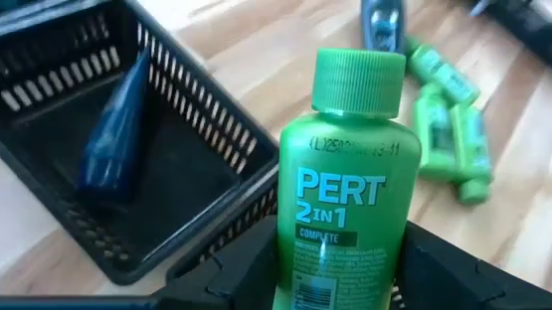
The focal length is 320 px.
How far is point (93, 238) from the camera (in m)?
0.160
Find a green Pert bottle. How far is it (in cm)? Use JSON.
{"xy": [350, 152], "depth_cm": 8.0}
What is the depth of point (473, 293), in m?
0.061
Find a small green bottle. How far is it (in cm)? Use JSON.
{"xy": [474, 175], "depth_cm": 29.1}
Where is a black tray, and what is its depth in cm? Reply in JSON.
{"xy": [61, 53], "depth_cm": 20.6}
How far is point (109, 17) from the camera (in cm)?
21.3
